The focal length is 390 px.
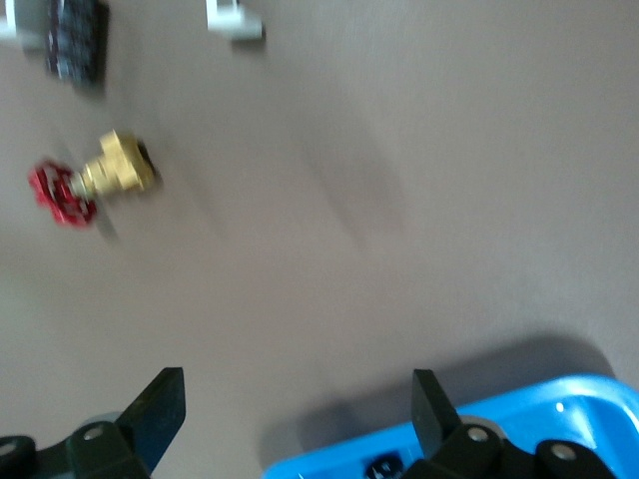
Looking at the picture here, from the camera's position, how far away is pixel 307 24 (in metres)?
0.243

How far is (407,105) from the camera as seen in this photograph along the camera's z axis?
0.239m

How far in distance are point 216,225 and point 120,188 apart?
0.277ft

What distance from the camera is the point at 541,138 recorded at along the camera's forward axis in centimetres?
22.5

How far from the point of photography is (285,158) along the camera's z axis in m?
0.263

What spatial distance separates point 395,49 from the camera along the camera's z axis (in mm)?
234

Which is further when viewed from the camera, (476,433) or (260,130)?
(260,130)

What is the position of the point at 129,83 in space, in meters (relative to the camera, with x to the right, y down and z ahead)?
(-0.141, -0.117, 0.280)

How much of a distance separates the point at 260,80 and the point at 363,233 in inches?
4.85

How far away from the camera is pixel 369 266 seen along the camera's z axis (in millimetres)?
264

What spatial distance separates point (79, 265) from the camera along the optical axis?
0.322m

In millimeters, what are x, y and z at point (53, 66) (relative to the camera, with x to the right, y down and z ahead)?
(-182, -120, 259)

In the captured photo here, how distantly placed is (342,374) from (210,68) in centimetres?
23.6

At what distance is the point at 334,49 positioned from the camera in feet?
0.795

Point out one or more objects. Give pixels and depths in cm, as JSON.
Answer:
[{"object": "dark block", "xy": [76, 38], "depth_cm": 26.0}]

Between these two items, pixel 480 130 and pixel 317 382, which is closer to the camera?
pixel 480 130

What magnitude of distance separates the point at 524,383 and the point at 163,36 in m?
0.341

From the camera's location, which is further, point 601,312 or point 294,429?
point 294,429
